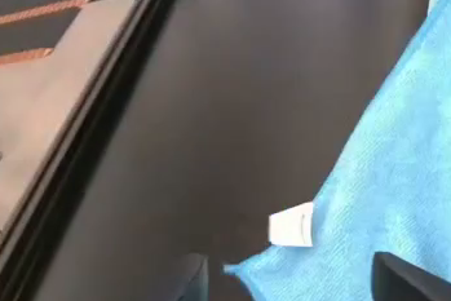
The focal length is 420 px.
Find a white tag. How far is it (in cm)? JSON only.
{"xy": [291, 226], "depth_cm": 22.4}
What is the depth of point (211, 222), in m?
0.249
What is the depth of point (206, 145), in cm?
29.0
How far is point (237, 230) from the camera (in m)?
0.240
